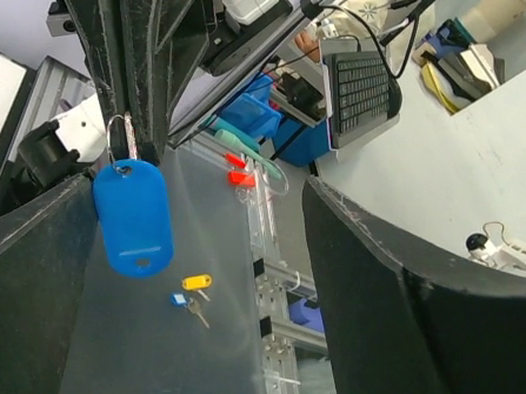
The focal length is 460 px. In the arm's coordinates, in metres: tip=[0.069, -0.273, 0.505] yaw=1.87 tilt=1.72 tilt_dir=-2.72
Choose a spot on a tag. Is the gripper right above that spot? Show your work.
Tag: pixel (128, 189)
Where the gripper would land: below the picture
Error right in the picture ≈ -0.017 m
Error up in the picture ≈ -0.005 m (as if seen from straight overhead; perspective puts the point's pixel above the landing spot)
Picture right, in the arm's axes = (cos(yaw), sin(yaw)) = (cos(1.87), sin(1.87)) = (-0.295, 0.956)
Picture up, in the arm's axes = (-sin(yaw), cos(yaw)) = (-0.956, -0.295)
Move = error right * picture right + error up * picture up = -0.017 * (-0.295, 0.956) + (-0.005) * (-0.956, -0.295) = (0.010, -0.015) m
Goal = tip + move = (0.069, -0.273) + (0.010, -0.015) = (0.079, -0.288) m
Length of the move = sqrt(0.010^2 + (-0.015)^2) = 0.018 m
Lined up (within 0.02 m)? 0.018 < 0.02, so yes
